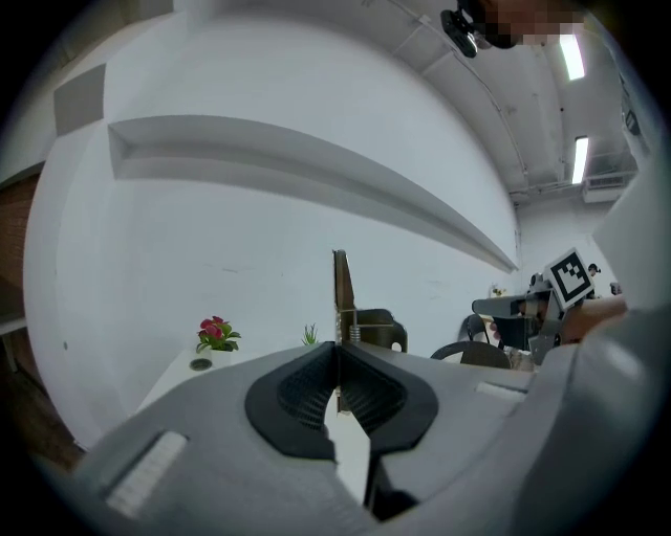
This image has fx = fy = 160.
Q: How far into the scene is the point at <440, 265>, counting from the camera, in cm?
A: 94.7cm.
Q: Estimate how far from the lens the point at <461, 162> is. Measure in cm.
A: 87.3cm.
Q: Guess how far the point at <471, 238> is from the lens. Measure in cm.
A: 117.8cm.
